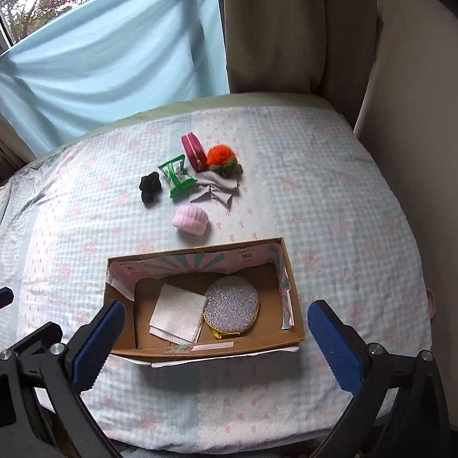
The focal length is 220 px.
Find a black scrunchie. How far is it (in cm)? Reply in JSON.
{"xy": [148, 188], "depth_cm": 50.2}
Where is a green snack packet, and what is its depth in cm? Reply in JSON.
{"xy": [176, 174], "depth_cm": 50.7}
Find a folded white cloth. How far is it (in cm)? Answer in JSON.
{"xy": [177, 315], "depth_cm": 39.7}
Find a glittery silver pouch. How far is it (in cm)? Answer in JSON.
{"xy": [232, 308], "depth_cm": 37.3}
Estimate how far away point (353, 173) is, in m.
0.48
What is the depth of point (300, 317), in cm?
28.1
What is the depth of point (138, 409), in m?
0.32
